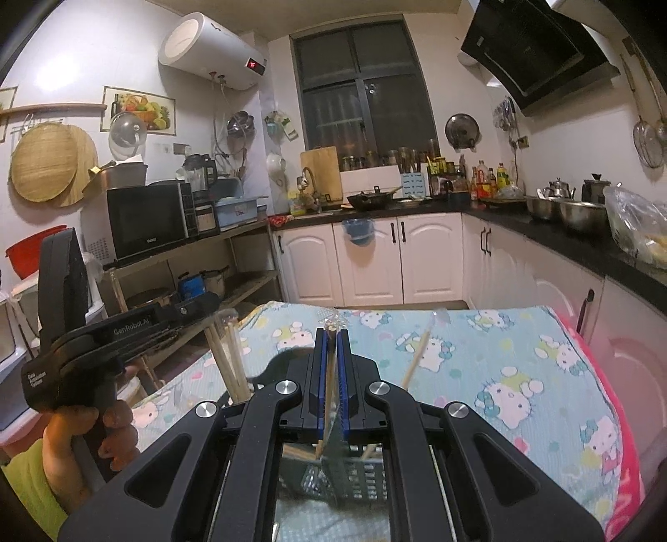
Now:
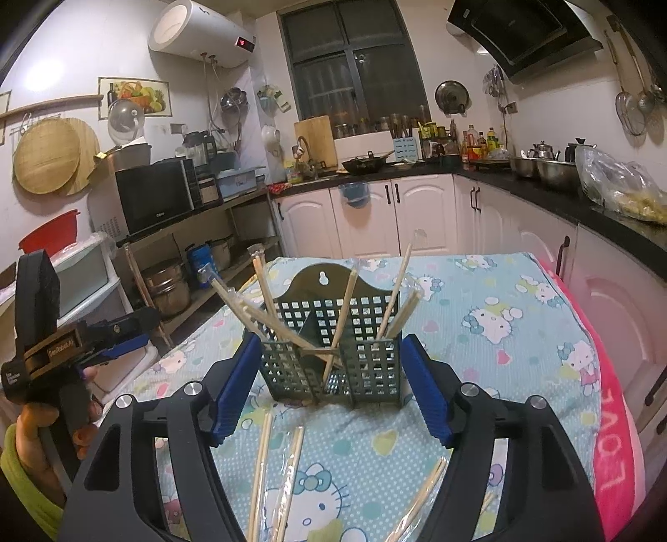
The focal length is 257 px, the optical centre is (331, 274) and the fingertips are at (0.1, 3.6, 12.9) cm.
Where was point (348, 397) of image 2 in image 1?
[333, 497]
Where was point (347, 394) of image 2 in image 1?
[332, 495]
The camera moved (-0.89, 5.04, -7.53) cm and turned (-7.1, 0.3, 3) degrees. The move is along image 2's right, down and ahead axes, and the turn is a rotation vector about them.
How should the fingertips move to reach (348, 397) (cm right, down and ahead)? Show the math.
Same point in image 1: (333, 497)
Lens distortion: too large to triangulate
Depth by eye ~ 28.8 cm
Right of the camera ~ 2.1 cm
Down from the camera ~ 15.0 cm
Offset = (right, down, depth) - fingertips = (2.1, 15.0, 28.8) - (0.1, 3.6, 12.9) = (2.0, 11.4, 15.9) cm
Between the fingers? no
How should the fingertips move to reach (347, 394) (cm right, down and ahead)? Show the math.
Same point in image 1: (332, 495)
Lens distortion: too large to triangulate
Depth by eye ~ 28.6 cm
Right of the camera ~ 2.0 cm
Down from the camera ~ 14.4 cm
Offset = (right, down, depth) - fingertips = (2.0, 14.4, 28.6) - (0.1, 3.6, 12.9) = (1.9, 10.8, 15.7) cm
Between the fingers? no
